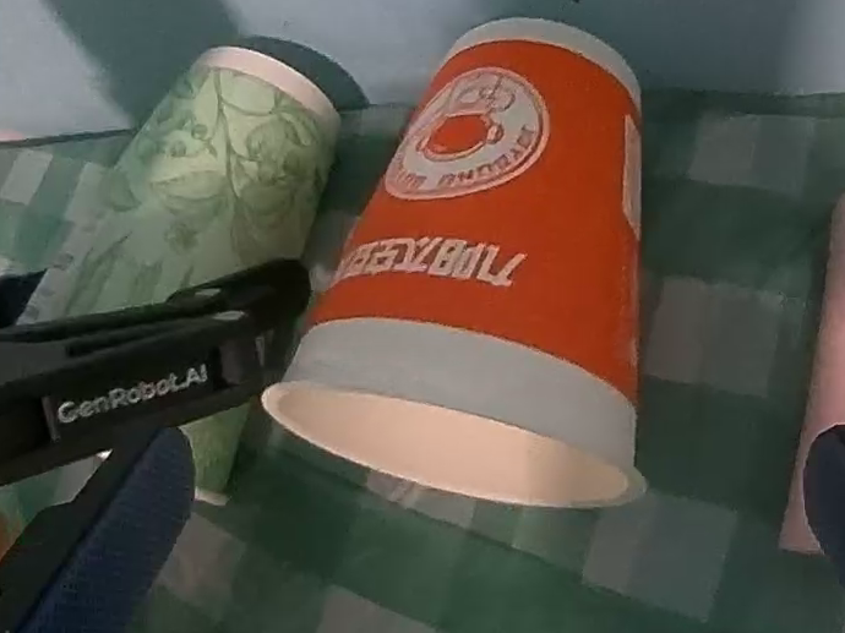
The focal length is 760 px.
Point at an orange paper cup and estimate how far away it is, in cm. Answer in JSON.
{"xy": [465, 354], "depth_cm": 13.5}
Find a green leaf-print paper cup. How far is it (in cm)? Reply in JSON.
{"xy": [221, 183], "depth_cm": 20.6}
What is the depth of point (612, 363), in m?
0.15
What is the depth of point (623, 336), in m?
0.16
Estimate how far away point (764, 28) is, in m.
0.20
